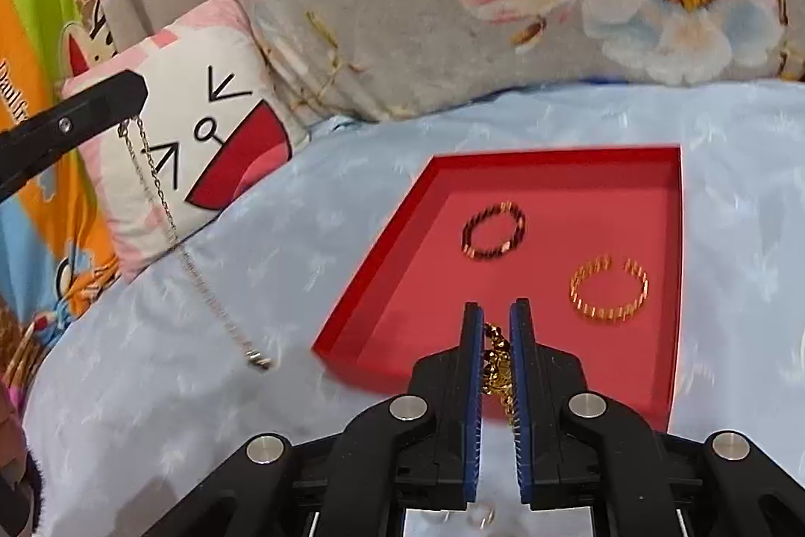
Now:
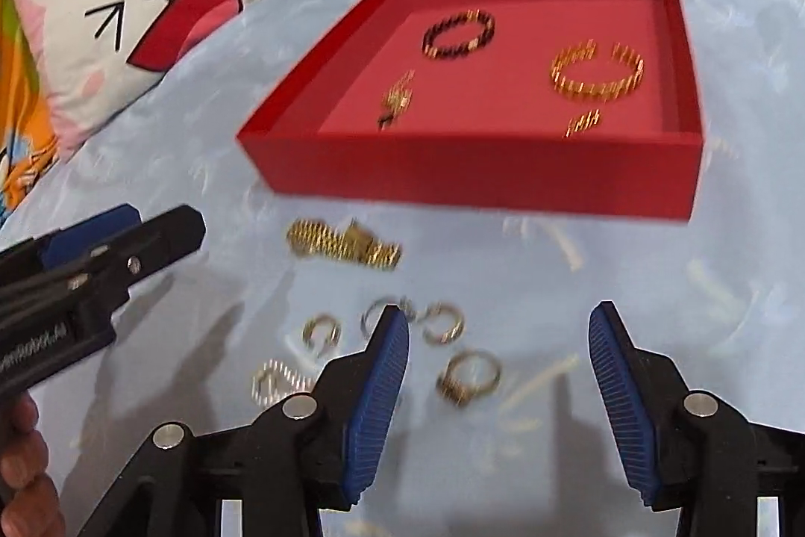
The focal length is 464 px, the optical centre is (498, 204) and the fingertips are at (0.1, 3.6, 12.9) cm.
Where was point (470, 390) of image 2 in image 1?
out of view
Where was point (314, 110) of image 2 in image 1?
[371, 310]
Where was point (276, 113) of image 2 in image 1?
[341, 323]
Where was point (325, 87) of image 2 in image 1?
[380, 289]
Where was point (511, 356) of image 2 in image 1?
out of view
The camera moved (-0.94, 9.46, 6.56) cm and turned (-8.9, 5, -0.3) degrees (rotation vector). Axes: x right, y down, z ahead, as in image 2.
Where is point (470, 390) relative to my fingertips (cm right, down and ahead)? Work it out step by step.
Same point in image 1: out of view, so can't triangulate
Depth by eye ≈ 16.3 cm
Right of the camera ≈ -1.0 cm
Down from the camera ≈ 7.0 cm
Offset = (right, down, depth) - fingertips = (-1.0, 7.0, 16.3) - (0.1, 3.6, 12.9) = (-1.1, 3.4, 3.4) cm
If I closed now, would that point be between the fingertips? no
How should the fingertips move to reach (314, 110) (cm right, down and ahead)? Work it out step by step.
Same point in image 1: (371, 310)
Lens distortion: too large to triangulate
Depth by eye ≈ 29.7 cm
Right of the camera ≈ -12.7 cm
Down from the camera ≈ -6.5 cm
Offset = (right, down, depth) - fingertips = (-12.7, -6.5, 29.7) - (0.1, 3.6, 12.9) = (-12.8, -10.1, 16.8) cm
If I closed now, would that point be between the fingertips? no
